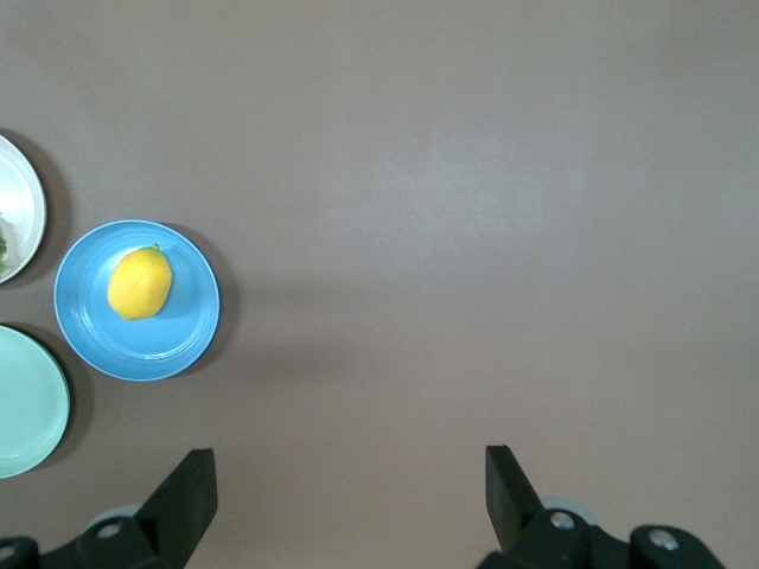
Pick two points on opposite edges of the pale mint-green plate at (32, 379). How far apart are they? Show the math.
Real size ≈ 15.9 cm
Edge pixels: (34, 340), (34, 465)
Size in pixels = 465 - 340 = 125 px
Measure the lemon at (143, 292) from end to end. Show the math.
Real size ≈ 7.4 cm
Edge pixels: (125, 256), (154, 314)
Size in pixels = √((154 - 125)² + (314 - 256)²) = 65 px
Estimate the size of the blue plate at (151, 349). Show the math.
Real size ≈ 20.2 cm
Edge pixels: (77, 241), (196, 360)
Size in pixels = √((196 - 77)² + (360 - 241)²) = 168 px
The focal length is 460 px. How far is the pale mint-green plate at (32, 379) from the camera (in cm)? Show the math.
Distance = focal length · real size / size in pixels = 460 · 15.9 / 125 = 58.5 cm
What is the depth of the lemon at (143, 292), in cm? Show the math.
Distance = focal length · real size / size in pixels = 460 · 7.4 / 65 = 52.4 cm
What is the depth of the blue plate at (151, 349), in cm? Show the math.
Distance = focal length · real size / size in pixels = 460 · 20.2 / 168 = 55.3 cm
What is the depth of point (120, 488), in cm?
60.4
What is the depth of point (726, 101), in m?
0.571
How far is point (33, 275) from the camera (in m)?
0.572
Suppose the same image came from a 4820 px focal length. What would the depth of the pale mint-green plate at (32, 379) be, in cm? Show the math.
Distance = focal length · real size / size in pixels = 4820 · 15.9 / 125 = 613.1 cm
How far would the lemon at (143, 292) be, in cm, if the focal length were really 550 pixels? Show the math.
Distance = focal length · real size / size in pixels = 550 · 7.4 / 65 = 62.6 cm
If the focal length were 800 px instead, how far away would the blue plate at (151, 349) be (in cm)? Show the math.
Distance = focal length · real size / size in pixels = 800 · 20.2 / 168 = 96.2 cm
